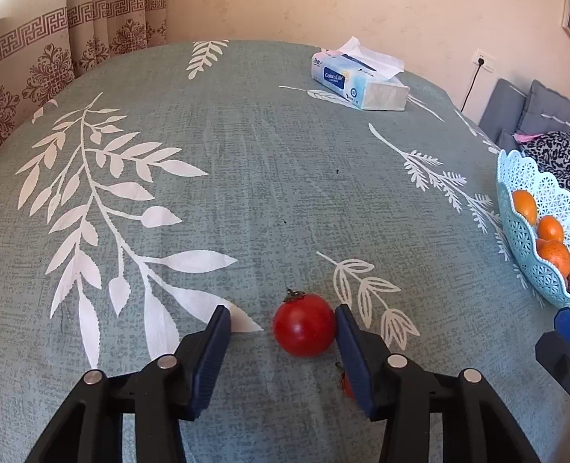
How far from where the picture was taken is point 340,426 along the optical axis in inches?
3.62

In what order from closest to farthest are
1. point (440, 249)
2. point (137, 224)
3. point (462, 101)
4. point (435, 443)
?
point (435, 443), point (137, 224), point (440, 249), point (462, 101)

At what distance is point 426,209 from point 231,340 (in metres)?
0.181

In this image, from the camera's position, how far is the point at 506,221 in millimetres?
167

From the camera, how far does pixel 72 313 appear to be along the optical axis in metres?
0.105

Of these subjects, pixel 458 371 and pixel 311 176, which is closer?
pixel 458 371

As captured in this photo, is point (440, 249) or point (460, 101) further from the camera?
point (460, 101)

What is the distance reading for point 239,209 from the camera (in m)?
0.169

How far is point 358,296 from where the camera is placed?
140mm

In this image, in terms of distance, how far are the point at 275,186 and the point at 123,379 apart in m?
0.154

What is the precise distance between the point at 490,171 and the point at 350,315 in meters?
0.337

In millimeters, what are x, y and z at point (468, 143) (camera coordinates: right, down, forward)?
(284, -140, 319)

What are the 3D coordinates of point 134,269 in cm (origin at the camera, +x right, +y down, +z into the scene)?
(-8.5, 2.1, 13.0)

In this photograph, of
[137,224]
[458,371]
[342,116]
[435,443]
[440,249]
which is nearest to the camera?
[435,443]

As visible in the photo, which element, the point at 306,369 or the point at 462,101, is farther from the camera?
the point at 462,101

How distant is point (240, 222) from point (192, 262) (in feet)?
0.131

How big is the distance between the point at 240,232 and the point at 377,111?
26.4cm

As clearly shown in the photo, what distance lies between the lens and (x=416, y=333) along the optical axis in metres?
0.129

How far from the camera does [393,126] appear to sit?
0.283 metres

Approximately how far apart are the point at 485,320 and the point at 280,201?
169 millimetres

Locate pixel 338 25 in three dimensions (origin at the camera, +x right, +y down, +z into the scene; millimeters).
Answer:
(224, -858, 825)

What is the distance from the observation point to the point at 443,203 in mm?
208

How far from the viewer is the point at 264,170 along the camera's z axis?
198mm
